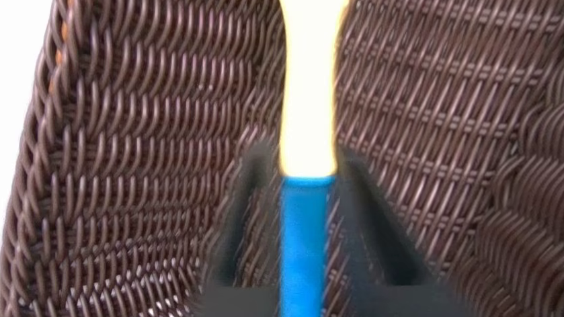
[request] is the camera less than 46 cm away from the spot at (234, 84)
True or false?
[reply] True
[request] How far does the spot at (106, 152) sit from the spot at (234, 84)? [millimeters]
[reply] Approx. 74 mm
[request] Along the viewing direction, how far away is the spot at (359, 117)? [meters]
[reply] Approx. 0.209 m
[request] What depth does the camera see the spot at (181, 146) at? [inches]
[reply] Approx. 8.1 in
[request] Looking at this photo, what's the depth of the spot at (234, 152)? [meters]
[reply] Approx. 0.234 m
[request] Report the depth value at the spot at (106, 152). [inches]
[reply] Approx. 6.9 in
